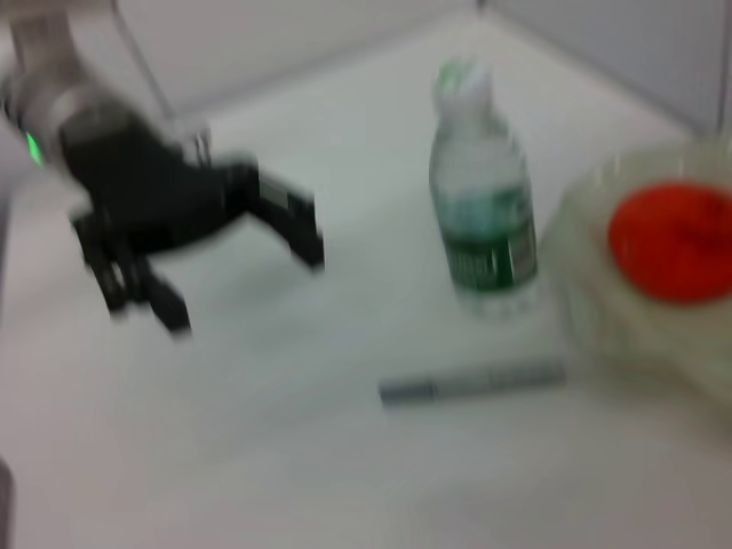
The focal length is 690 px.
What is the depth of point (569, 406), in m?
0.41
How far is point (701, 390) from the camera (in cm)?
39.5
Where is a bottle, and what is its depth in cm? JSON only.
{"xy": [478, 172], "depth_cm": 39.6}
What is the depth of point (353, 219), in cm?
60.7
